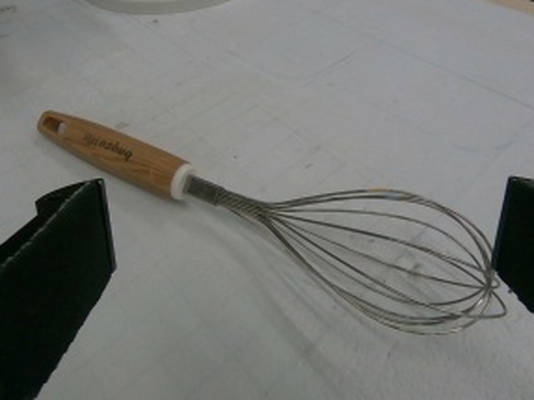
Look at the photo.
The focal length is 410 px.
> Exceeds 0.9 cm in width: the round wooden tool handle? Yes or no?
yes
> Estimate depth: the round wooden tool handle. In cm, please. Digits only.
22.4
